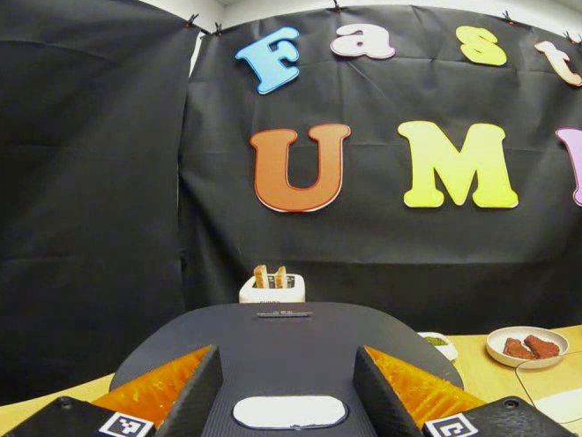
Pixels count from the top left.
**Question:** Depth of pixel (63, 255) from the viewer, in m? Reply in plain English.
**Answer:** From the lens, pixel (63, 255) is about 0.607 metres away.

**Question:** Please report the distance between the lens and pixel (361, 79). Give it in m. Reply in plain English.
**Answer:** From the viewpoint of this photo, pixel (361, 79) is 0.784 metres away.

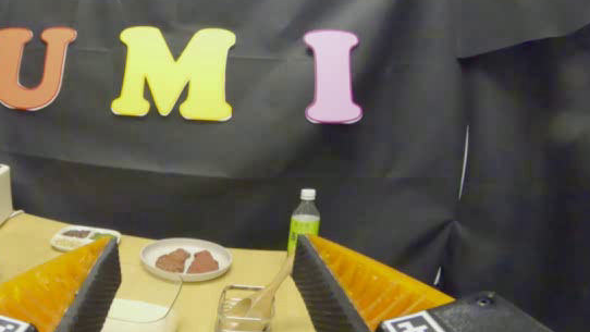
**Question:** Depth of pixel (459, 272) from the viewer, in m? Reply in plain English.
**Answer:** From the lens, pixel (459, 272) is about 1.028 metres away.

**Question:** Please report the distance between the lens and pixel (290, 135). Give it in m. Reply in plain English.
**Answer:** From the viewpoint of this photo, pixel (290, 135) is 0.993 metres away.

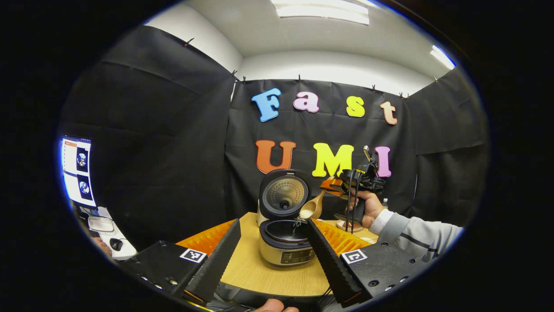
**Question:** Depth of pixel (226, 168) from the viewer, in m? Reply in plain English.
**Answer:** From the lens, pixel (226, 168) is about 1.123 metres away.

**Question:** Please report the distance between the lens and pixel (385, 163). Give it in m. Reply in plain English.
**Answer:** From the viewpoint of this photo, pixel (385, 163) is 0.900 metres away.

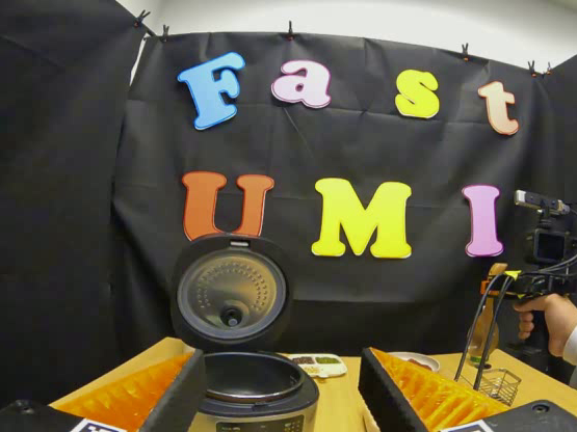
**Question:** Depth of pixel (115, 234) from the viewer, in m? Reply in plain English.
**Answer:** From the lens, pixel (115, 234) is about 1.075 metres away.

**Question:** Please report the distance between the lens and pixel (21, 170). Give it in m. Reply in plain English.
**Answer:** From the viewpoint of this photo, pixel (21, 170) is 0.733 metres away.

